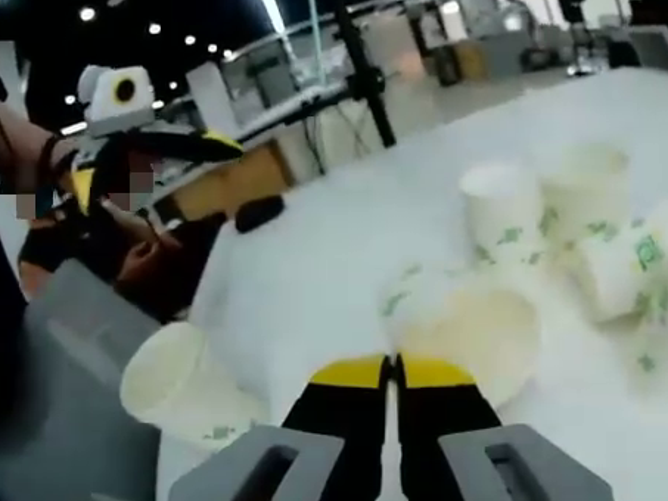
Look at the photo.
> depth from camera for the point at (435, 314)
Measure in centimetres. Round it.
About 11 centimetres.
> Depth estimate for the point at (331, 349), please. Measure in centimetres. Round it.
Looks like 24 centimetres.
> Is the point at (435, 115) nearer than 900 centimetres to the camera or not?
yes
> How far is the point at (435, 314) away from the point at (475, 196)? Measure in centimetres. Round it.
Straight line: 10 centimetres.
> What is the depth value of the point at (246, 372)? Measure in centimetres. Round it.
25 centimetres from the camera.
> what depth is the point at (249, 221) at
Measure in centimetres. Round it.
The point at (249, 221) sits about 51 centimetres away.
